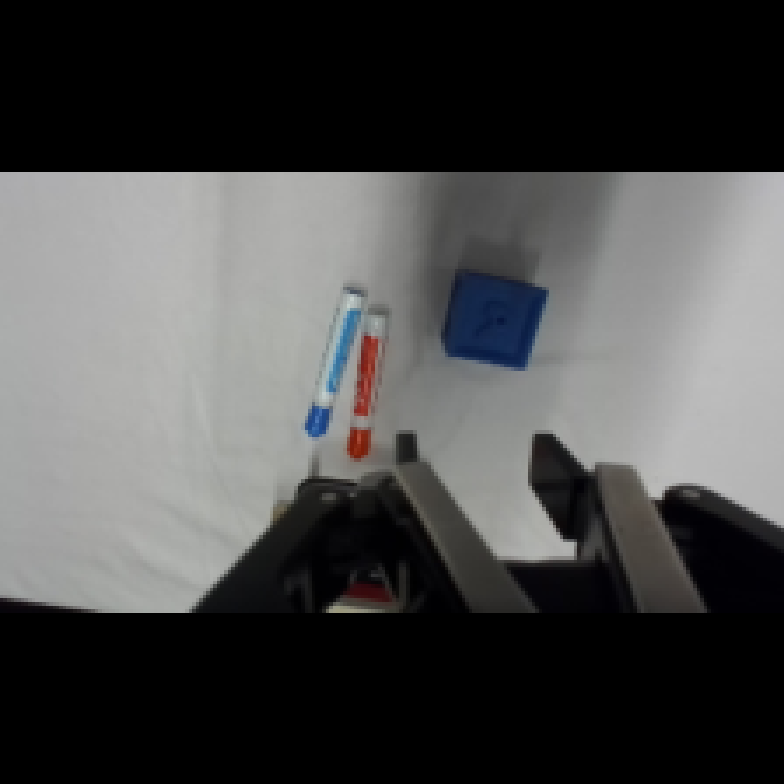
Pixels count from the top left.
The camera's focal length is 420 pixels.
<question>Not the length, the width: how wide is the cube? Use a full sentence.</question>
<answer>The span of the cube from edge to edge is 5.5 centimetres.</answer>
<question>Looking at this photo, what's the depth of the cube? Use a full sentence.</question>
<answer>The estimated depth of the cube from the camera is 26.8 centimetres.</answer>
